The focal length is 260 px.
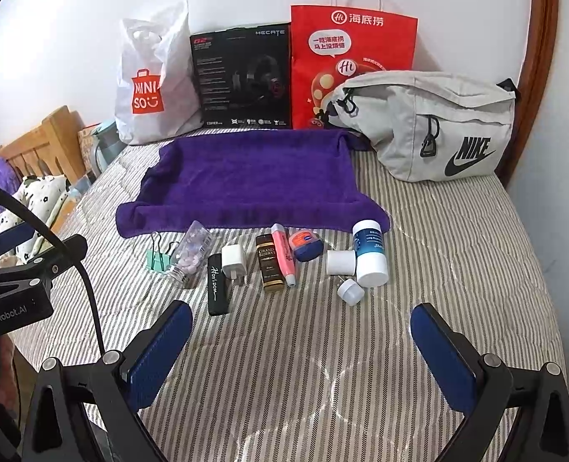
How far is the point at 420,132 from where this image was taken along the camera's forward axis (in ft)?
1.065

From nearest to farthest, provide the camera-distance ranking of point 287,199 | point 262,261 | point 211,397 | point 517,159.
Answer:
point 211,397 → point 262,261 → point 287,199 → point 517,159

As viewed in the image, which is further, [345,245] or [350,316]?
[345,245]

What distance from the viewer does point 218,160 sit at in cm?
45.8

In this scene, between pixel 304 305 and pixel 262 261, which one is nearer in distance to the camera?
pixel 304 305

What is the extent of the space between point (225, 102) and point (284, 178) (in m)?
0.256

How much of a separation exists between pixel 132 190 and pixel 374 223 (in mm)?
435

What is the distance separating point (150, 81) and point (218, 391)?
54.8cm

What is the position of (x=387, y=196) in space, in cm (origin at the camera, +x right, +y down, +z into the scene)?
(15.9, -5.4, 37.5)

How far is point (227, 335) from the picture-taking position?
0.250 m

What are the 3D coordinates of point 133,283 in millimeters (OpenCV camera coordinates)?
(-203, 70, 295)

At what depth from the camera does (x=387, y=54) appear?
35.1 centimetres

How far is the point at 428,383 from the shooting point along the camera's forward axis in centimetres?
19.6

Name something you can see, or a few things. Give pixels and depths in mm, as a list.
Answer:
- purple towel (251, 183): 406 mm

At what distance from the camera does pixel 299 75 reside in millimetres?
418

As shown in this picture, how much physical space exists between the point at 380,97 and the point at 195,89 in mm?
396

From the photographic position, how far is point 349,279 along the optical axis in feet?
0.938

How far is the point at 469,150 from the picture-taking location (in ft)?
1.103
